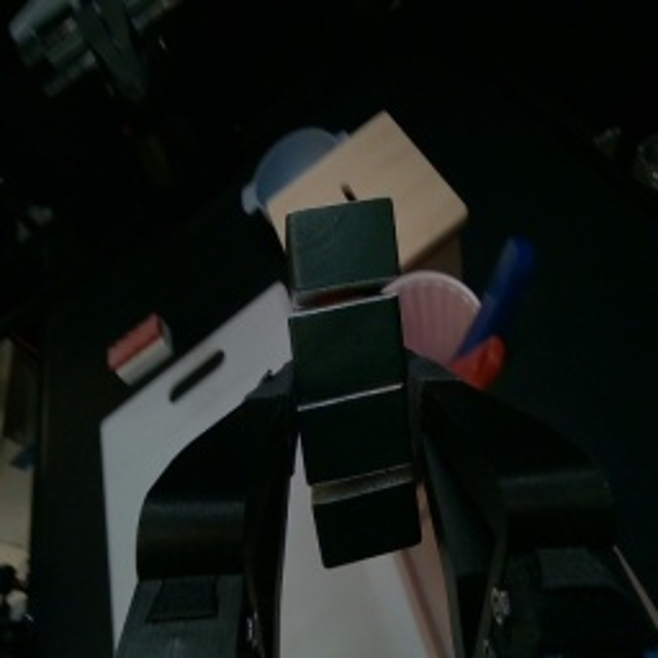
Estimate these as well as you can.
Query: i need the depth for the sushi roll at (340, 286)
Use millimetres. Leave out the unit.
Result: 128
Query: Looking at this photo, is point (386, 525) or point (451, 404) farther from where the picture was taken?
Result: point (386, 525)
Query: What is the Euclidean distance between point (451, 404) and the sushi roll at (340, 286), in millimetres? Leave out the unit.
Result: 46
Query: Looking at this photo, what's the depth of point (29, 577), in millimetres? Leave out the unit.
Result: 443
Query: Tell me the distance from the camera to point (618, 366). Use millimetres. Leave out the unit.
Result: 350
